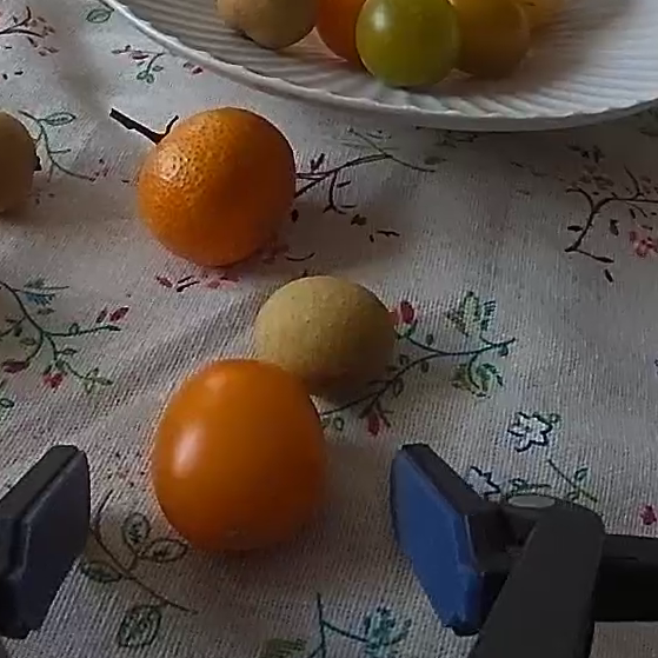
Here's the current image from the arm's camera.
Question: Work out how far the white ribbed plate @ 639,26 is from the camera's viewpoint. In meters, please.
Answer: 0.249 m

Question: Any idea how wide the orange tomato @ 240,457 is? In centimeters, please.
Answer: 3.0 cm

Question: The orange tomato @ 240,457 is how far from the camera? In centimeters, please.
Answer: 14.6 cm

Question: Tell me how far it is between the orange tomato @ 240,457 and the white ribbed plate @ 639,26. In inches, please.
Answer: 7.7 in

